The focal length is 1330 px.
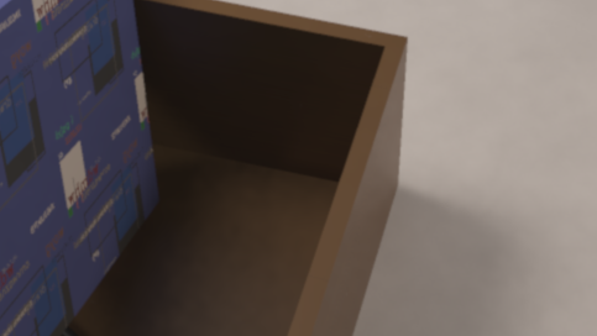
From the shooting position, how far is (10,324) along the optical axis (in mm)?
591

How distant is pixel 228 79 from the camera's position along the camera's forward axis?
2.396 ft

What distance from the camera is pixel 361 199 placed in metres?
0.634

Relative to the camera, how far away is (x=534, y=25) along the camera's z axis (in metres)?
0.857

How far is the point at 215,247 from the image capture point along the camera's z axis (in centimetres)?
74.3

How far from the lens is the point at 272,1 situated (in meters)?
0.873

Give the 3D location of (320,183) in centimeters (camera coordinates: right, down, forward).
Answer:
(1.3, 0.9, 77.1)

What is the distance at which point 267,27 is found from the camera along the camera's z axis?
691 mm

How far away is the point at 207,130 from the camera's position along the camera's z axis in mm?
769

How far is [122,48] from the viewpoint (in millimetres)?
690
